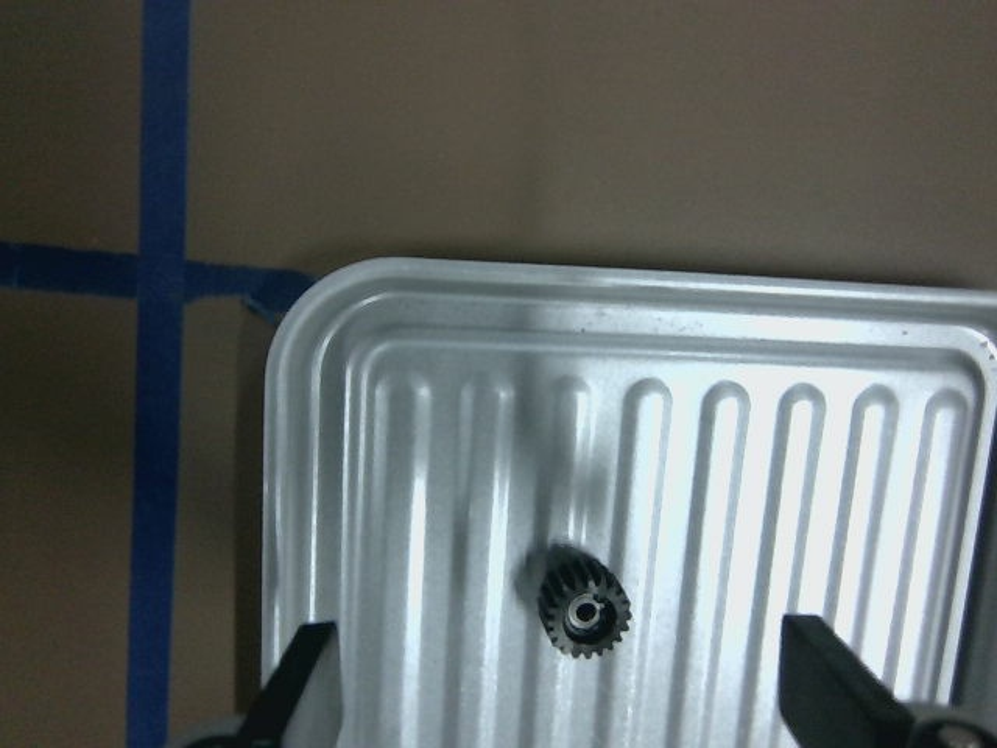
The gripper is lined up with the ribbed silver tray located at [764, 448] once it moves 2.2 in to the right and 1.4 in up.
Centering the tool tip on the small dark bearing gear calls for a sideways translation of 0.3 in to the right.
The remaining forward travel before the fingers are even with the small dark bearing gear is 0.7 in.
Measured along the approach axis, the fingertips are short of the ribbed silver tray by 1.1 in.
